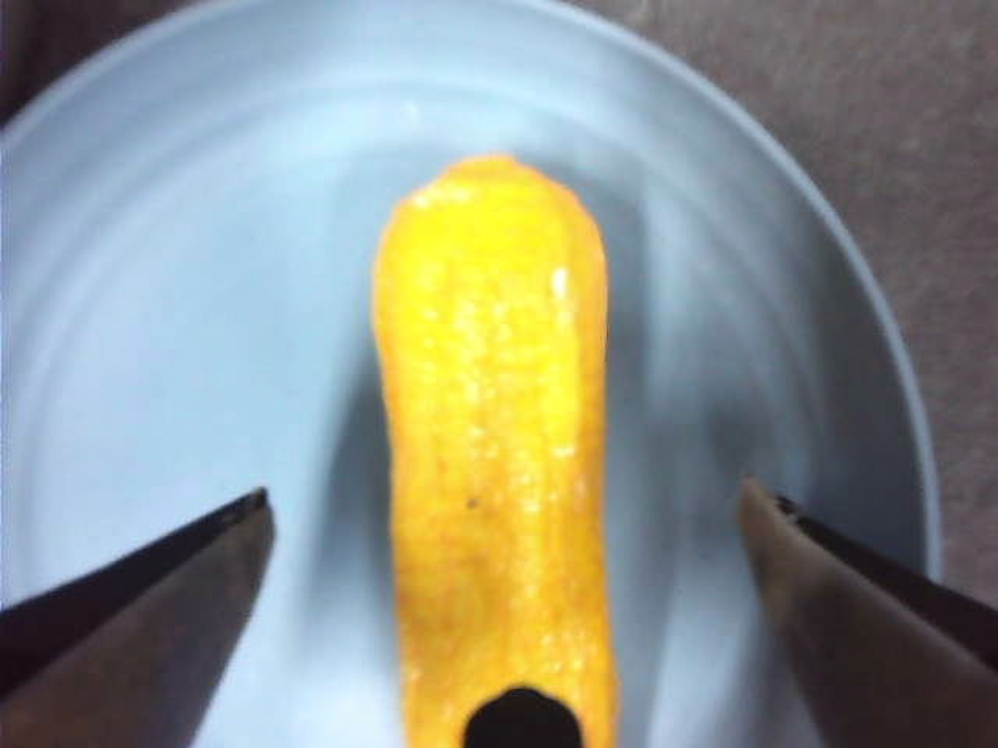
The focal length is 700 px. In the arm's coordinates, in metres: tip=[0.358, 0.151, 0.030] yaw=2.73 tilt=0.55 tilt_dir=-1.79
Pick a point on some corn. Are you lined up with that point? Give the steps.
Corn: at (491, 423)
Spot straight below the gripper: (511, 507)
Error right in the image ≈ -0.001 m
Error up in the image ≈ 0.014 m
Image right, in the arm's axes = (cos(yaw), sin(yaw)) = (cos(2.73), sin(2.73)) = (-0.916, 0.400)
Image up, in the arm's axes = (-sin(yaw), cos(yaw)) = (-0.400, -0.916)
Move = error right × image right + error up × image up = -0.001 × (-0.916, 0.400) + 0.014 × (-0.400, -0.916) = (-0.005, -0.013) m
Goal = tip + move = (0.358, 0.151) + (-0.005, -0.013) = (0.353, 0.138) m
Distance to move = √((-0.005)² + (-0.013)²) = 0.014 m
Lined up (within 0.02 m)? 0.014 < 0.02, so yes
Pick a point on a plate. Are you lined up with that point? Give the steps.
Plate: at (189, 281)
Spot straight below the gripper: (511, 507)
Error right in the image ≈ -0.072 m
Error up in the image ≈ 0.048 m
Image right, in the arm's axes = (cos(yaw), sin(yaw)) = (cos(2.73), sin(2.73)) = (-0.916, 0.400)
Image up, in the arm's axes = (-sin(yaw), cos(yaw)) = (-0.400, -0.916)
Move = error right × image right + error up × image up = -0.072 × (-0.916, 0.400) + 0.048 × (-0.400, -0.916) = (0.047, -0.073) m
Goal = tip + move = (0.358, 0.151) + (0.047, -0.073) = (0.405, 0.078) m
Distance to move = √(0.047² + (-0.073)²) = 0.087 m
Lined up (within 0.02 m)? 0.087 ≥ 0.02, so no
